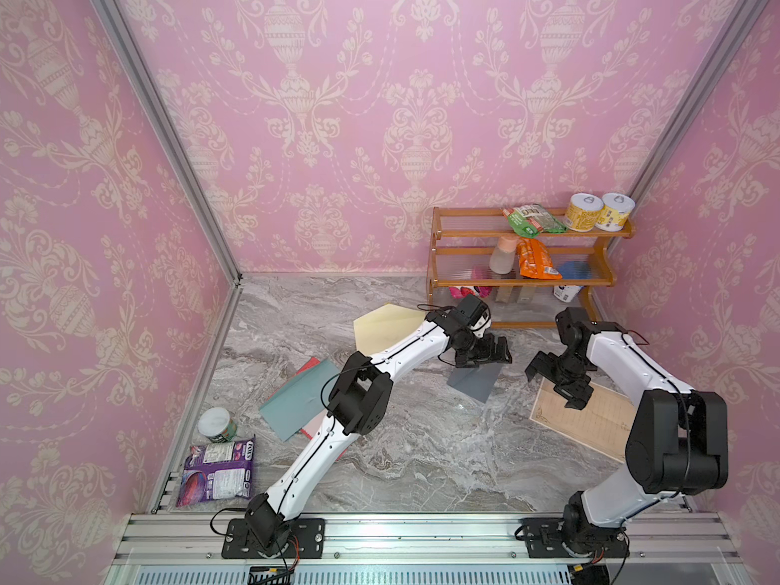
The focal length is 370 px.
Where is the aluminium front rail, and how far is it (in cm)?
(709, 563), 72.7 cm
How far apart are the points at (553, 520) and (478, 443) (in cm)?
20.8
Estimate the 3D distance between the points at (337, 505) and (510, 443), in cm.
42.1
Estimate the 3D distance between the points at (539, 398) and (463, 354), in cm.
26.0
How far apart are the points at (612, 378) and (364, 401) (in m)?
0.406
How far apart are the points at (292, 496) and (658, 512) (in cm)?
76.3
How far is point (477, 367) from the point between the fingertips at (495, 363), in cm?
4.8
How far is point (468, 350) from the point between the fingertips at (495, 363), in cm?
13.8
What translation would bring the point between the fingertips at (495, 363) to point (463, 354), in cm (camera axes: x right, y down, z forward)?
-10.0, -3.5, -9.0
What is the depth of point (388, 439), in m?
0.885
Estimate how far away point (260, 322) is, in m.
1.110
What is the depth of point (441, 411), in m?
0.929
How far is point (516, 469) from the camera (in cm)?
84.3
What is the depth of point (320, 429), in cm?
66.6
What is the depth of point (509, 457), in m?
0.859
